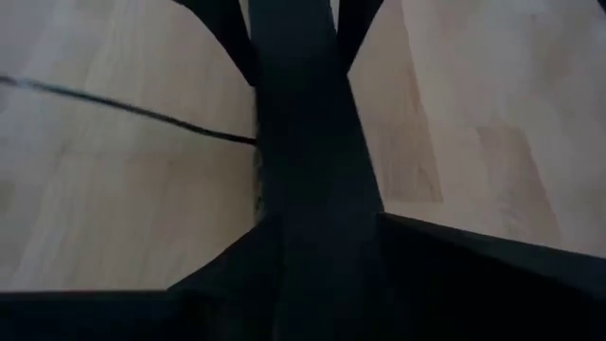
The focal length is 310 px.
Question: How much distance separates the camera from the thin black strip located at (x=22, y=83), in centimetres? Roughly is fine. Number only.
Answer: 21

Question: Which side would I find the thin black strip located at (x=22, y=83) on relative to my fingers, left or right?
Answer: left

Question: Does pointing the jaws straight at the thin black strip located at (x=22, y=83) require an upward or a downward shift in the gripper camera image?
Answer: up

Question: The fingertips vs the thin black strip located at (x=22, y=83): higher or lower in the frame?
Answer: lower

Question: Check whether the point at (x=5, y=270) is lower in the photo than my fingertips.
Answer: yes

